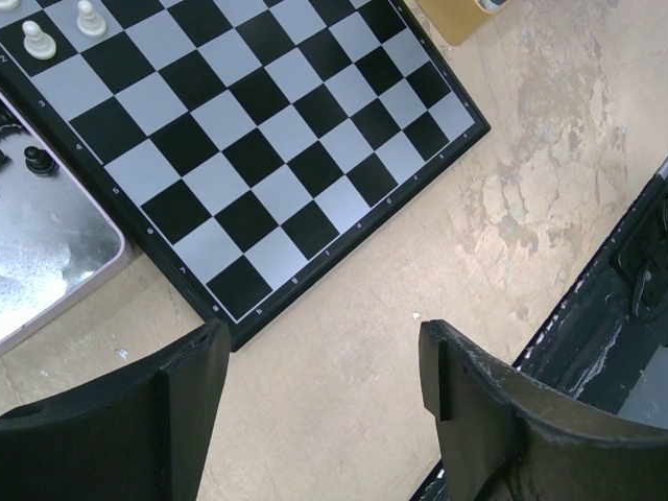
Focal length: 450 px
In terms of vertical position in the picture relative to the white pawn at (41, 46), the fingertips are further down.
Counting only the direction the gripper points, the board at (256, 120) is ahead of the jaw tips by 20 centimeters.
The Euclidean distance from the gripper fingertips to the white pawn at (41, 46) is 26 centimeters.
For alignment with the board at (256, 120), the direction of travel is left.
